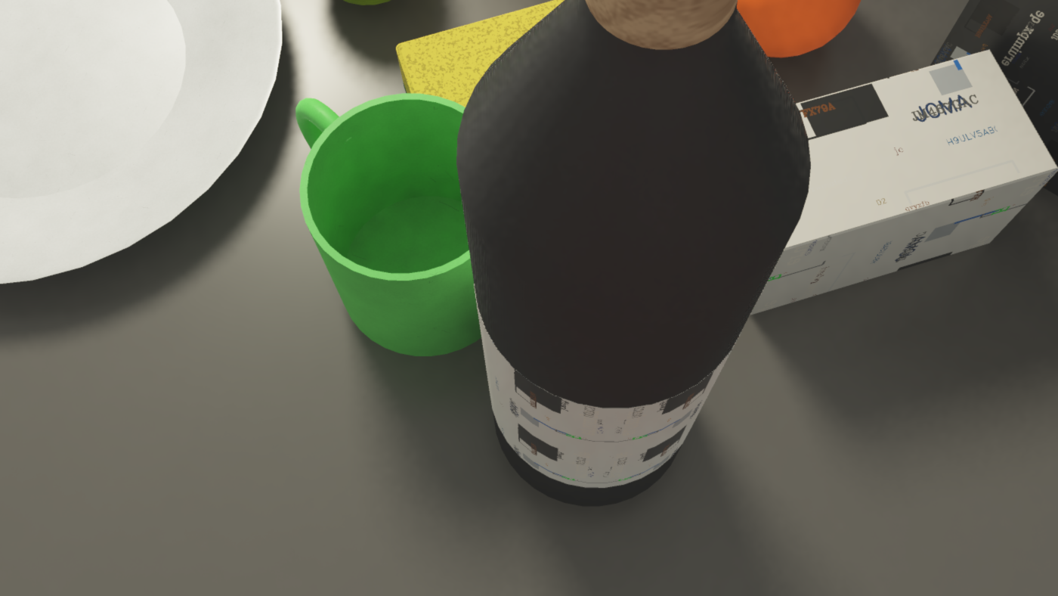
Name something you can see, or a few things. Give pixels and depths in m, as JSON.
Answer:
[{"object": "mug", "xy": [392, 218], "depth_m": 0.505}]

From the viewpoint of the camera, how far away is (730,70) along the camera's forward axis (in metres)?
0.208

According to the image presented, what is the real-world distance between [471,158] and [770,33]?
0.299m

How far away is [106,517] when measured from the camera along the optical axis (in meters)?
0.456

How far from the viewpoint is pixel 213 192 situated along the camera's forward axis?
51.6cm

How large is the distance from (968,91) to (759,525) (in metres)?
0.209

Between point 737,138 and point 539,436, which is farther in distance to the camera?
point 539,436

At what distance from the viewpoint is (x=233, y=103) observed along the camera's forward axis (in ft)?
1.694

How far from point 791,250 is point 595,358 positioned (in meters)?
0.181

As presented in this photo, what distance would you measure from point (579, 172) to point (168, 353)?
0.324 m

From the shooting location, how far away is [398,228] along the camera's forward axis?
1.652ft

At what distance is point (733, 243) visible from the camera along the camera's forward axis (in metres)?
0.234

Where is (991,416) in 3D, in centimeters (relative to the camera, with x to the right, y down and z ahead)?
(21.0, 5.4, 47.0)

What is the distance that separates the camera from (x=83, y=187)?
51.3 centimetres

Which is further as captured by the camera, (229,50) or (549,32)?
(229,50)

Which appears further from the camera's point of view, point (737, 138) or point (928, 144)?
point (928, 144)

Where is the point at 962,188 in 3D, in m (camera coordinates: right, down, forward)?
(0.181, -0.046, 0.431)

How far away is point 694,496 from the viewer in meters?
0.457
